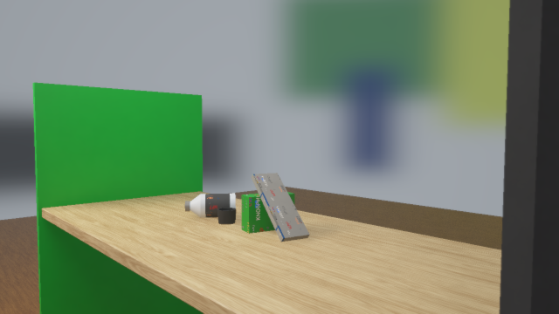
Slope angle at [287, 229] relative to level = 40 degrees
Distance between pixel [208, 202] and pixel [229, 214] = 3.8 inches
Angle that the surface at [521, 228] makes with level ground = 90 degrees
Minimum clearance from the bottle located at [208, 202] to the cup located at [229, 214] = 0.9 inches
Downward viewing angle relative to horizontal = 3 degrees
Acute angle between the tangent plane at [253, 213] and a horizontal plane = 90 degrees
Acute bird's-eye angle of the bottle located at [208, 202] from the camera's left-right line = 9 degrees
